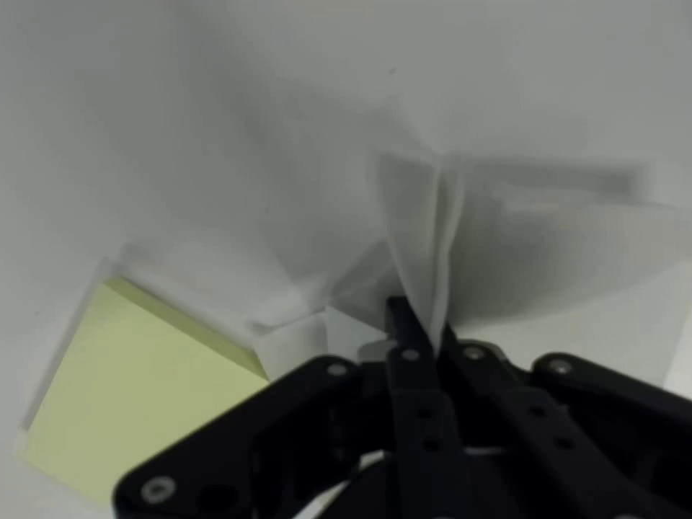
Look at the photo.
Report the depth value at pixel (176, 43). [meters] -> 0.157 m.
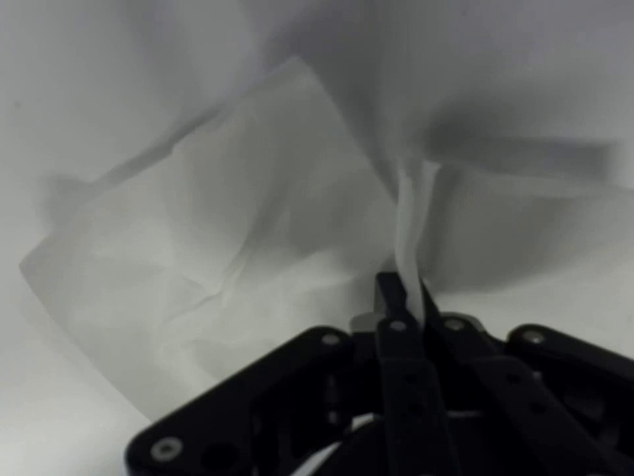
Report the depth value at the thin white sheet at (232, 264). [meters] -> 0.174 m.
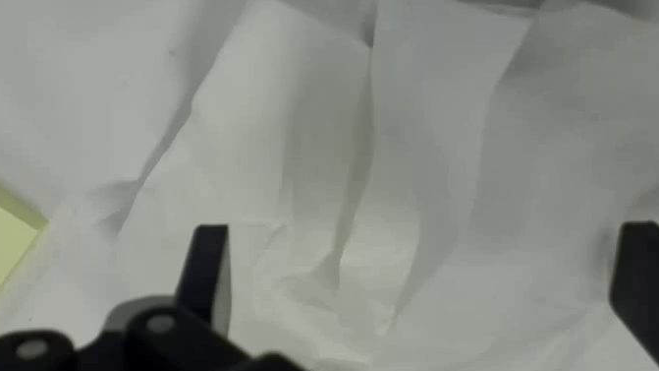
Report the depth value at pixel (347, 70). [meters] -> 0.241 m.
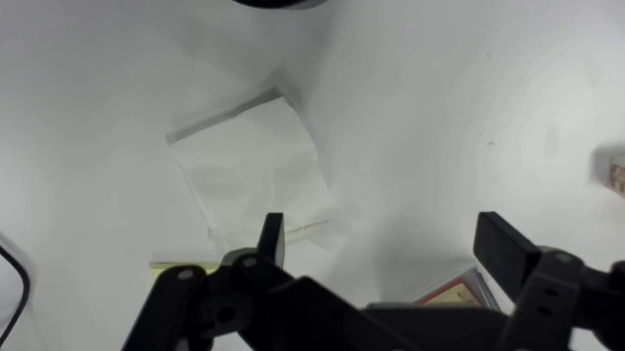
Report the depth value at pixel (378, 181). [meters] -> 0.327 m.
